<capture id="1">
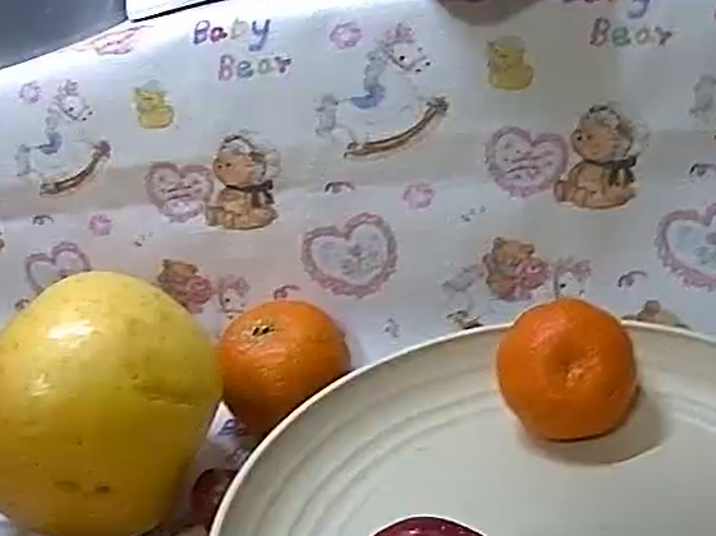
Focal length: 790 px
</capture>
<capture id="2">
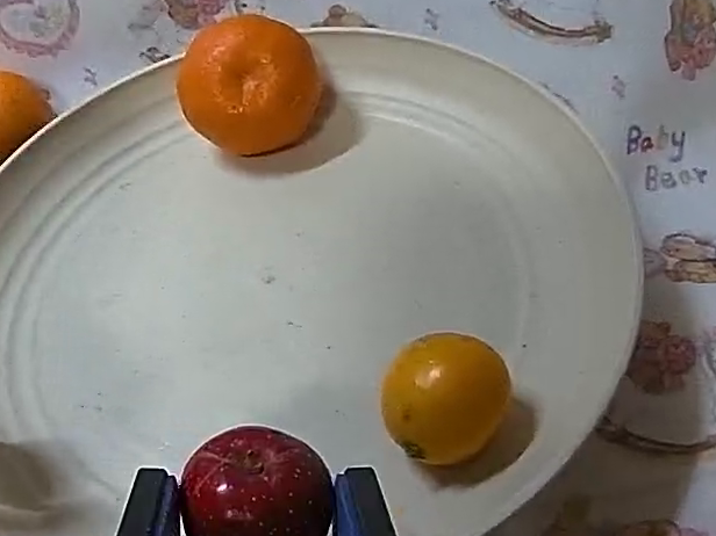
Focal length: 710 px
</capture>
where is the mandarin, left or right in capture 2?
Left
